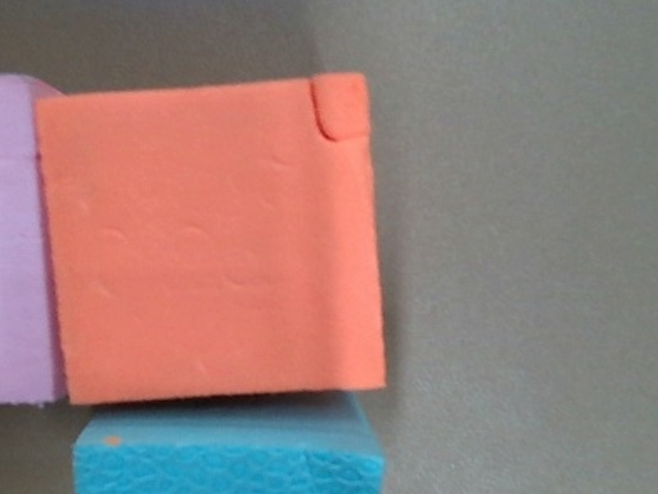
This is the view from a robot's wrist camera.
Camera distance of the point at 347,161 in m? No need to be exact. Digits only.
=> 0.12
Compute the depth of the point at 595,402 in camera coordinates. Answer in m. No need to be exact. Digits only.
=> 0.19
Tell me the distance from the camera to the point at 618,211. Answer in m. No need to be exact. Digits only.
=> 0.19
Depth estimate for the point at 484,144, please. Answer in m. No need to be exact. Digits only.
=> 0.18
